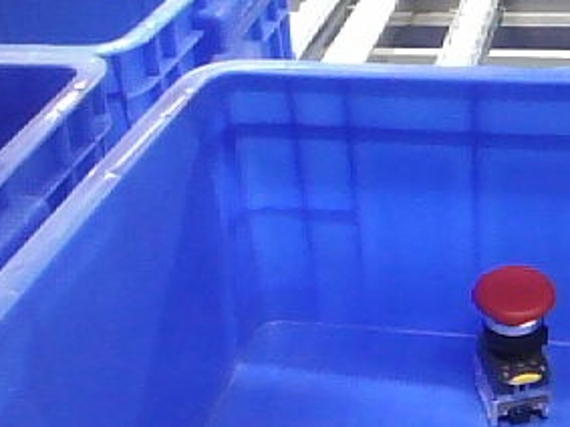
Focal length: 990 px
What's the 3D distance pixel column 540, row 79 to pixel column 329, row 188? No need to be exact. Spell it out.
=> Twelve centimetres
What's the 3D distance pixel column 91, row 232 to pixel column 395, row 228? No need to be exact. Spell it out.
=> Eighteen centimetres
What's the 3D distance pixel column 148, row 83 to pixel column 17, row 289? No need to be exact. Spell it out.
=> Twenty-three centimetres
